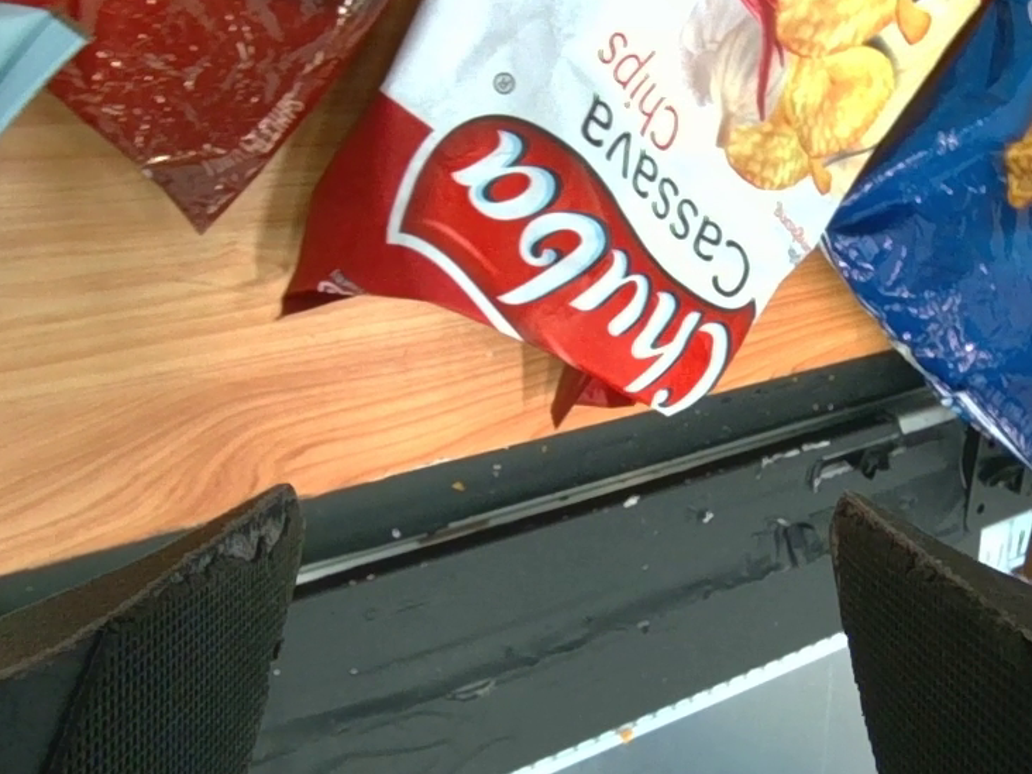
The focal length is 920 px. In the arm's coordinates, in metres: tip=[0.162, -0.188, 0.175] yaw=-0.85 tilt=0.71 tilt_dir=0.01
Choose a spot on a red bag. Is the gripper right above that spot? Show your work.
Red bag: pixel (226, 31)
Going straight down, the gripper lands at: (333, 305)
Offset right in the picture: about -0.023 m
Offset up in the picture: about 0.074 m
Picture right, in the arm's axes = (cos(yaw), sin(yaw)) = (cos(-0.85), sin(-0.85)) = (0.660, -0.751)
Picture up, in the arm's axes = (-sin(yaw), cos(yaw)) = (0.751, 0.660)
Move = offset right * picture right + offset up * picture up = -0.023 * (0.660, -0.751) + 0.074 * (0.751, 0.660) = (0.040, 0.066) m
Goal = tip + move = (0.162, -0.188) + (0.040, 0.066) = (0.202, -0.122) m
Length of the move = sqrt(0.040^2 + 0.066^2) = 0.077 m
Lined up (within 0.02 m)? 0.077 >= 0.02, so no
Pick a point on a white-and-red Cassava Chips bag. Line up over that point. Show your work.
White-and-red Cassava Chips bag: pixel (684, 27)
Going straight down, the gripper lands at: (333, 305)
Offset right in the picture: about 0.099 m
Offset up in the picture: about 0.075 m
Picture right, in the arm's axes = (cos(yaw), sin(yaw)) = (cos(-0.85), sin(-0.85)) = (0.660, -0.751)
Picture up, in the arm's axes = (-sin(yaw), cos(yaw)) = (0.751, 0.660)
Move = offset right * picture right + offset up * picture up = 0.099 * (0.660, -0.751) + 0.075 * (0.751, 0.660) = (0.122, -0.025) m
Goal = tip + move = (0.162, -0.188) + (0.122, -0.025) = (0.284, -0.213) m
Length of the move = sqrt(0.122^2 + (-0.025)^2) = 0.125 m
Lined up to begin with (within 0.02 m)? 0.125 >= 0.02, so no
